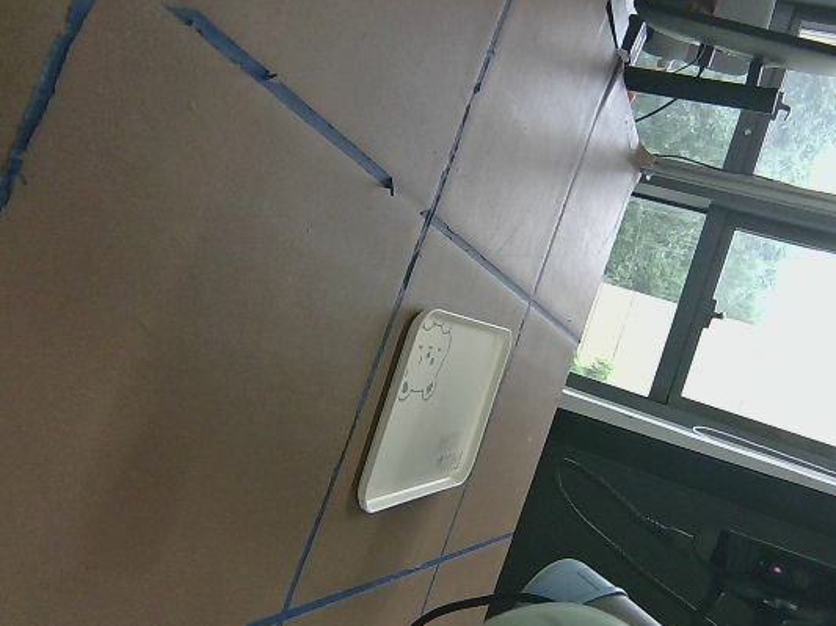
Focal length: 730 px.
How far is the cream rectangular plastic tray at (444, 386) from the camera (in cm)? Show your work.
True span ≈ 22.4 cm
Edges: (407, 500), (466, 317)
Span in the image = √((466 − 407)² + (500 − 317)²) = 192 px
Depth = focal length × true span / span in the image = 730 × 22.4 / 192 = 85.2 cm
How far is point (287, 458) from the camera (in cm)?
59.7
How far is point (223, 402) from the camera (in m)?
0.501
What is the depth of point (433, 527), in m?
0.975
